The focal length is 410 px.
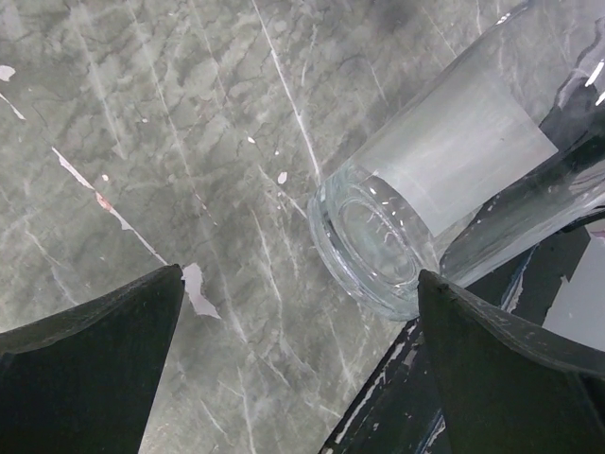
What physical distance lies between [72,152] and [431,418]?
27.7 cm

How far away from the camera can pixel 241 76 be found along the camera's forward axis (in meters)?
0.243

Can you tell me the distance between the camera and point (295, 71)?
262mm

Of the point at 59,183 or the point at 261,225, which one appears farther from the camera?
the point at 261,225

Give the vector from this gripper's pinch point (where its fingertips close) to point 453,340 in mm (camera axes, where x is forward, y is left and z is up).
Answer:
(-40, -42, -12)

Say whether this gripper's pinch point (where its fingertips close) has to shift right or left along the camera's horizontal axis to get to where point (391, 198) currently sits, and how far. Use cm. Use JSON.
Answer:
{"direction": "right", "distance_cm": 4.3}

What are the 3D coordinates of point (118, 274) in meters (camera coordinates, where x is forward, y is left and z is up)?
(0.200, 0.089, -0.023)

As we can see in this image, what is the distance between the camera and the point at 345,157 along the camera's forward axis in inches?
10.75

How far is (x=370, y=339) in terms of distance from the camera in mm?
268

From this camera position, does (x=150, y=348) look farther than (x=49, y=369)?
Yes

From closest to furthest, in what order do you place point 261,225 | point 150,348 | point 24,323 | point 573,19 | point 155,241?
1. point 150,348
2. point 573,19
3. point 24,323
4. point 155,241
5. point 261,225

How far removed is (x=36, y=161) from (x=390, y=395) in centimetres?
24.5

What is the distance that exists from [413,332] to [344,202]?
132 millimetres

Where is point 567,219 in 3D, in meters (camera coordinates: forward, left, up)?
(0.179, -0.120, 0.003)

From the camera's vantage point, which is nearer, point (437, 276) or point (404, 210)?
point (437, 276)

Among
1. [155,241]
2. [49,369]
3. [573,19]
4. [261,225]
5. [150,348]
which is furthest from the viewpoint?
[261,225]

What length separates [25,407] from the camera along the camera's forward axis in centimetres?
7.1

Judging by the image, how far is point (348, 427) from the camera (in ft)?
0.828

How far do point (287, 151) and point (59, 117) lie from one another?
12.1 cm

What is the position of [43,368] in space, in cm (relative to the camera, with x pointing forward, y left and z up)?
(7.5, 4.7, -2.6)

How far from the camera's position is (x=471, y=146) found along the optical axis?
0.548 feet

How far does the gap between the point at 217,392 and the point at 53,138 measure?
0.149 m

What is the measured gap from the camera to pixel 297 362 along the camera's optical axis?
0.241 meters

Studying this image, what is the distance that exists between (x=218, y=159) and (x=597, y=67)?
7.06 inches

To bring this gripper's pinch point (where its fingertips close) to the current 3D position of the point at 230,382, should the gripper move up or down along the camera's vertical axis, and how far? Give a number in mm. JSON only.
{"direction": "down", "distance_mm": 66}

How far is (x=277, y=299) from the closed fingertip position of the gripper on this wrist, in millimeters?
94

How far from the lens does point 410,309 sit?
0.215 meters
